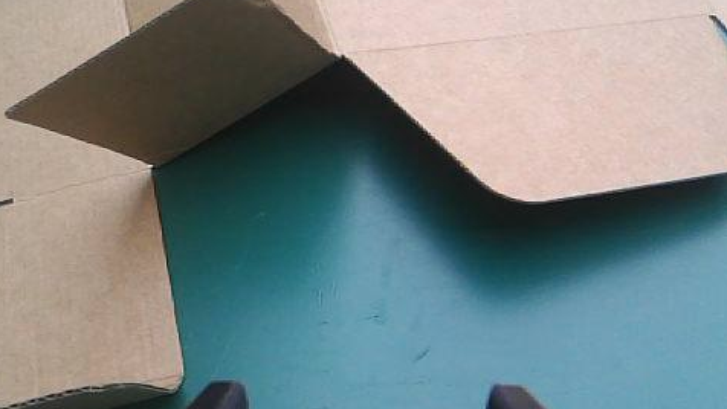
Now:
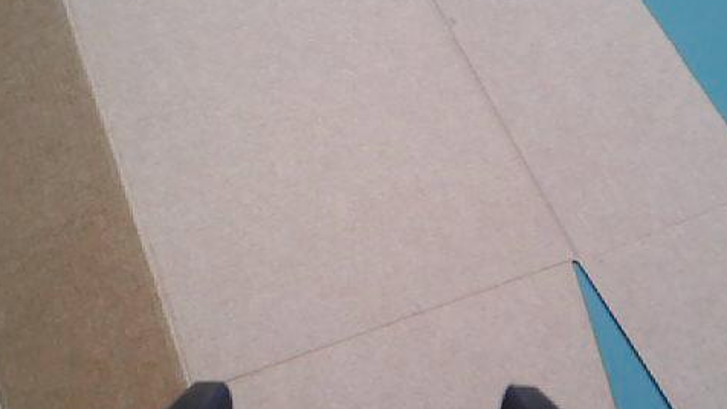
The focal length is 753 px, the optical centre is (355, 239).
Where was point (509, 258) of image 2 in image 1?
[646, 5]
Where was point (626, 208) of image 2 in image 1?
out of view
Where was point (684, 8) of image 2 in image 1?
out of view
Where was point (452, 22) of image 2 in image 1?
out of view
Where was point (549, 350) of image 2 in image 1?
[689, 66]
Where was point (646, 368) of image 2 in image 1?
out of view
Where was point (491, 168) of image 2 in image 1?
out of view
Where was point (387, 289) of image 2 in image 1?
[525, 13]
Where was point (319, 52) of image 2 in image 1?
out of view
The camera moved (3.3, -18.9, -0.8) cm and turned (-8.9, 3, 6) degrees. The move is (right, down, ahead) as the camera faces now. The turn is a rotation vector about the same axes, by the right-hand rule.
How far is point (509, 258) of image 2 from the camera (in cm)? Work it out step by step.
Same point in image 1: (646, 5)
Lens distortion: small
Without the rotation = (646, 5) rotated by (8.9, -3, -6) degrees = (586, -154)
Parallax in y = -154 - 258 = -412 px
Pixels from centre = -154 - 239 = -393 px
Depth = (focal length × move down - pixels from centre × move ahead) / parallax = (753 × (-18.9) - (-393) × (-0.8)) / (-412) = (-14231.7 - 314.4) / (-412) = -14546.1 / (-412) = 35.3 cm
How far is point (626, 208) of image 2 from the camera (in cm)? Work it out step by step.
Same point in image 1: out of view, so can't triangulate
Depth ≈ 36.2 cm
